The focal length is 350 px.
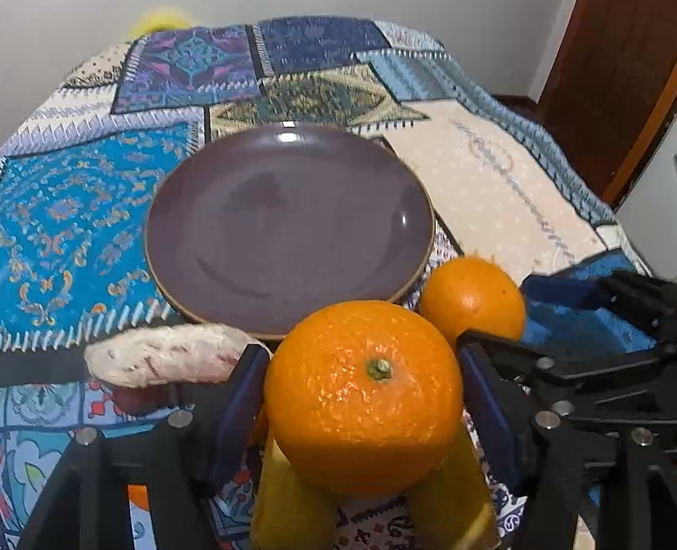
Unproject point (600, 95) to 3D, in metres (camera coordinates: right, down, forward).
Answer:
(1.412, -0.974, 1.296)

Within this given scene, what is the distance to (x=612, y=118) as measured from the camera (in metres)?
1.272

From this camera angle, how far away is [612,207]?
40.85 inches

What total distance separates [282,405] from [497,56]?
6.824 feet

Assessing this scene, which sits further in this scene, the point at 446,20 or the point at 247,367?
the point at 446,20

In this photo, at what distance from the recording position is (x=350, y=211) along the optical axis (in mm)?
247

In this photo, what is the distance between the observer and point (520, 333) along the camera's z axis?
0.559 feet

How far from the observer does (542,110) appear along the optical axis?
1.755 metres

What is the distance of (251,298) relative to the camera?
0.646ft

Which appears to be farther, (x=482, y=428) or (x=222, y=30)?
(x=222, y=30)

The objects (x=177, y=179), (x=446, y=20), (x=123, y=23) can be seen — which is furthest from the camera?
(x=446, y=20)

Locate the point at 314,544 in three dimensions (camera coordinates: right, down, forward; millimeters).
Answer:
(-12, 105, 106)

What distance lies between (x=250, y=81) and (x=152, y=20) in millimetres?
918

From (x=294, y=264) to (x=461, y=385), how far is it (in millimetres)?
139

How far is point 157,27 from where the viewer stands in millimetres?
868

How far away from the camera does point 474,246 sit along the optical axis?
0.250 m

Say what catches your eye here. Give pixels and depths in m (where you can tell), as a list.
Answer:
- pale sweet potato (161, 363): 0.129 m
- purple plate (289, 227): 0.235 m
- wooden door (642, 26)

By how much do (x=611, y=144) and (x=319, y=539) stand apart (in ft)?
6.733
